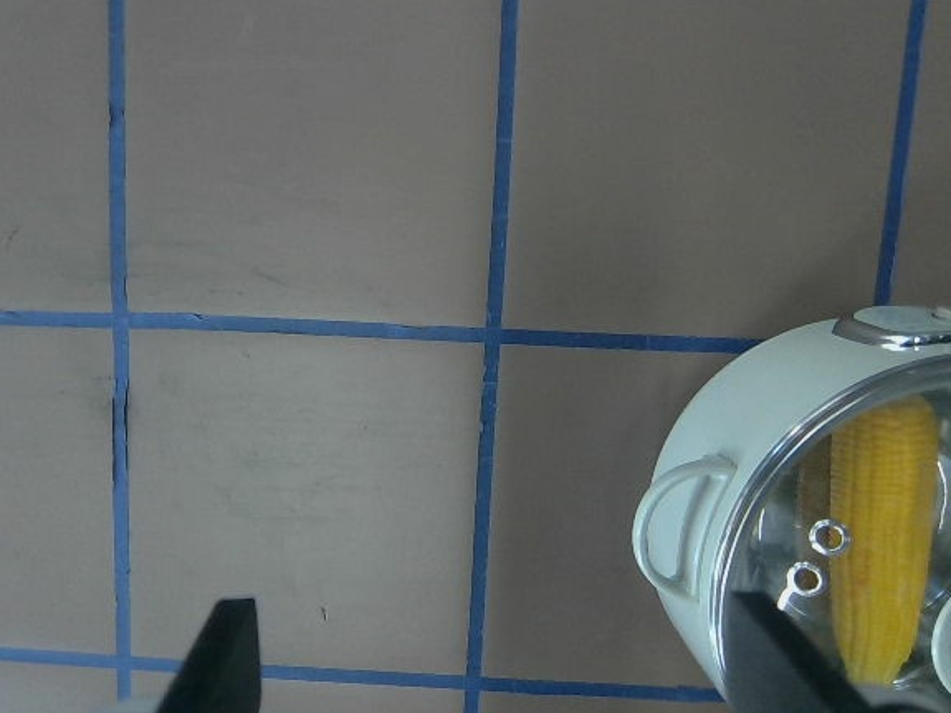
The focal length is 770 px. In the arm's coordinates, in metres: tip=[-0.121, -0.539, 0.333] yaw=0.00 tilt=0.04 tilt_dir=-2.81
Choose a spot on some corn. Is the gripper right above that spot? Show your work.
Corn: at (882, 452)
Spot straight below the gripper: (467, 366)
Gap right in the picture ≈ 0.212 m
Gap up in the picture ≈ -0.030 m
Picture right, in the arm's axes = (cos(yaw), sin(yaw)) = (cos(0.00), sin(0.00)) = (1.000, 0.000)
Picture up, in the arm's axes = (-sin(yaw), cos(yaw)) = (0.000, 1.000)
Move = gap right · picture right + gap up · picture up = 0.212 · (1.000, 0.000) + (-0.030) · (0.000, 1.000) = (0.212, -0.030) m
Target = tip + move = (-0.121, -0.539) + (0.212, -0.030) = (0.091, -0.569) m
Distance to move = √(0.212² + (-0.030)²) = 0.214 m
Lined up (within 0.02 m)? 0.214 ≥ 0.02, so no
